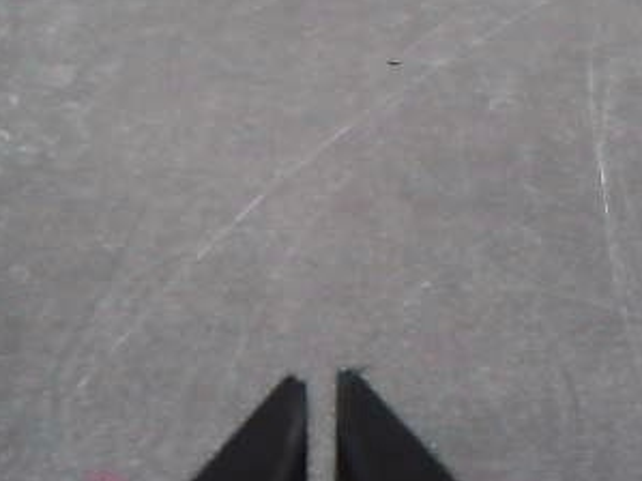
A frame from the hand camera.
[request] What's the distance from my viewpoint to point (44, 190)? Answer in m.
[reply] It's about 0.349 metres away.
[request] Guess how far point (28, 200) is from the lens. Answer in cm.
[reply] Around 34.2 centimetres.
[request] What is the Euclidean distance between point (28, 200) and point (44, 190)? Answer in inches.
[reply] 0.3 inches or so.
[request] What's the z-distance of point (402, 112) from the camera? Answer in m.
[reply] That's 0.412 metres.
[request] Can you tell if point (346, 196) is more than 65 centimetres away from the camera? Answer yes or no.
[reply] No
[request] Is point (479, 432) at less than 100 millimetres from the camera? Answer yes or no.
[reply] No
